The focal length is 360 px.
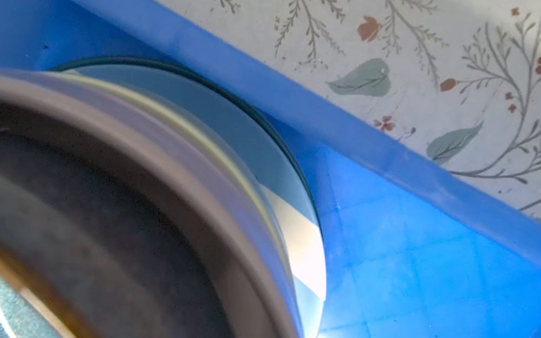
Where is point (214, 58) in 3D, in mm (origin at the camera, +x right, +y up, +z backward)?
(-18, 32, -113)

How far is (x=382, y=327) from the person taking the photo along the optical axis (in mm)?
234

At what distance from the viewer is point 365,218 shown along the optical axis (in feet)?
0.722

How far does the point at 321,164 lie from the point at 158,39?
4.92 inches

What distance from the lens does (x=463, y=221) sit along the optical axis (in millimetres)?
124

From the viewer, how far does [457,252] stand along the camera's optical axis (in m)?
0.224

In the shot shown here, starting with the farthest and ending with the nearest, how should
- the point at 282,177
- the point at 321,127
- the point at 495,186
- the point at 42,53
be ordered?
the point at 495,186, the point at 42,53, the point at 282,177, the point at 321,127

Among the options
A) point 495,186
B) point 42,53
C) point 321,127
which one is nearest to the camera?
point 321,127

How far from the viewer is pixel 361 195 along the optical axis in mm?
217

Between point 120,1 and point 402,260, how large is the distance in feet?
0.648

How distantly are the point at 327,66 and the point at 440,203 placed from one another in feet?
0.358

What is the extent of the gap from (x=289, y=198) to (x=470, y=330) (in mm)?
151

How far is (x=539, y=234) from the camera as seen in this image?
0.125 metres

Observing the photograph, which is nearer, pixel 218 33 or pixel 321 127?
pixel 321 127

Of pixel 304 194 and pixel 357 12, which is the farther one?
pixel 357 12

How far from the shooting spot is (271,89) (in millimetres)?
115

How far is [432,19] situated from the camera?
0.204 m

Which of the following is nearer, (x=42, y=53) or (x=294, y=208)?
(x=294, y=208)

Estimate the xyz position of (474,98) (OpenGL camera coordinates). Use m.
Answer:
(0.110, 0.036, -0.212)

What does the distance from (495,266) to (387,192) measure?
0.078 m

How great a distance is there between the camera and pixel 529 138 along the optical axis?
21.7 cm

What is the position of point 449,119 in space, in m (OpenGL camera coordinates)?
(0.098, 0.025, -0.214)

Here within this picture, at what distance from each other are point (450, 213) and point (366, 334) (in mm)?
140
